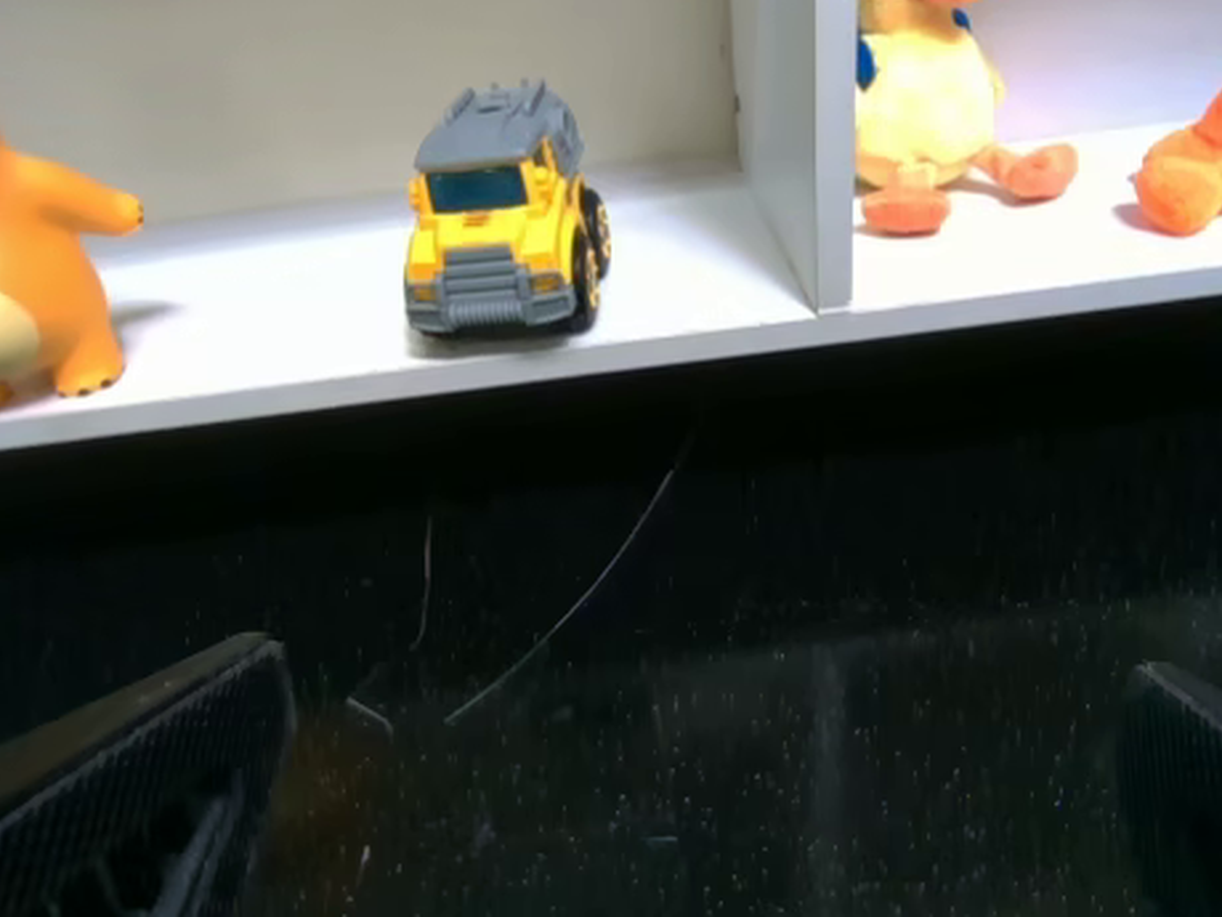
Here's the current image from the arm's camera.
- which direction does the yellow plush duck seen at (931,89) need to be dragged to reach the yellow truck, right or left?
- Left.
- Is the yellow truck narrow enough to fit between gripper fingers that open to 90 mm?
- Yes.
- In the image, does the yellow plush duck appear up or down from the yellow truck?
- Up.
